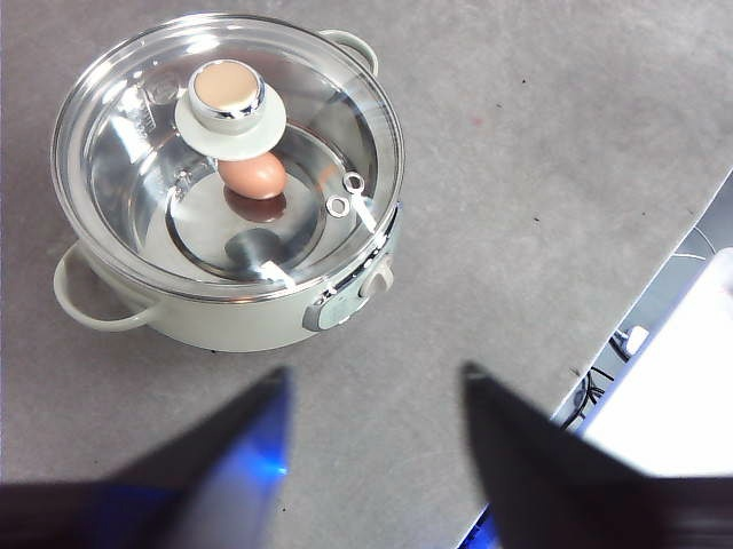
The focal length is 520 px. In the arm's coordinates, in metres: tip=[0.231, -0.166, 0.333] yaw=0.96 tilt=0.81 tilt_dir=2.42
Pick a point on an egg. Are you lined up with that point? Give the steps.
Egg: pixel (253, 175)
Where the gripper would land if it went straight down: (333, 479)
Gap right in the image: about -0.070 m
Gap up in the image: about 0.205 m
Image right, in the arm's axes = (cos(yaw), sin(yaw)) = (cos(0.96), sin(0.96)) = (0.574, 0.819)
Image up, in the arm's axes = (-sin(yaw), cos(yaw)) = (-0.819, 0.574)
Move = gap right * image right + gap up * image up = -0.070 * (0.574, 0.819) + 0.205 * (-0.819, 0.574) = (-0.208, 0.060) m
Target = tip + move = (0.231, -0.166) + (-0.208, 0.060) = (0.023, -0.106) m
Distance to move = sqrt((-0.208)^2 + 0.060^2) = 0.216 m
Lined up (within 0.02 m)? 0.216 >= 0.02, so no
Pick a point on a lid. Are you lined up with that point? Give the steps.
Lid: pixel (139, 170)
Where the gripper would land if it went straight down: (333, 479)
Gap right in the image: about -0.165 m
Gap up in the image: about 0.225 m
Image right, in the arm's axes = (cos(yaw), sin(yaw)) = (cos(0.96), sin(0.96)) = (0.574, 0.819)
Image up, in the arm's axes = (-sin(yaw), cos(yaw)) = (-0.819, 0.574)
Move = gap right * image right + gap up * image up = -0.165 * (0.574, 0.819) + 0.225 * (-0.819, 0.574) = (-0.279, -0.006) m
Target = tip + move = (0.231, -0.166) + (-0.279, -0.006) = (-0.048, -0.172) m
Distance to move = sqrt((-0.279)^2 + (-0.006)^2) = 0.279 m
Lined up (within 0.02 m)? 0.279 >= 0.02, so no
